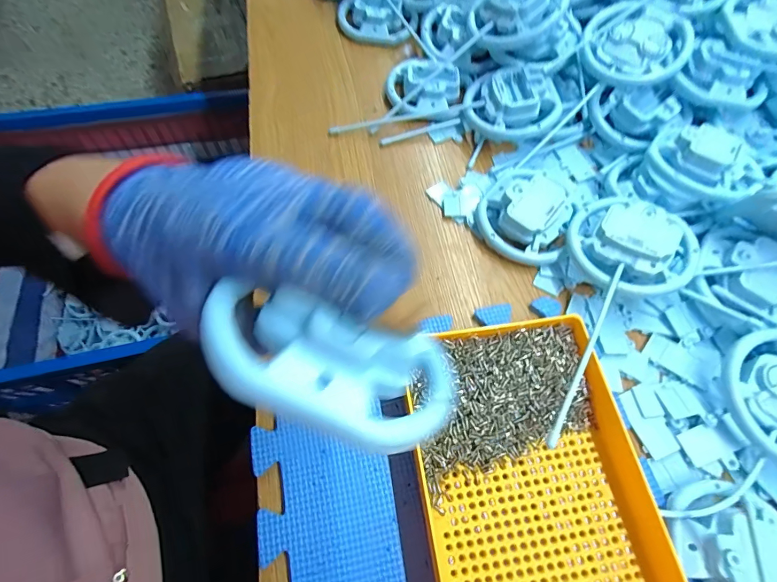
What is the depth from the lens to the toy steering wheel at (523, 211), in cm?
38.2
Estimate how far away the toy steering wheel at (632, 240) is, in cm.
34.0
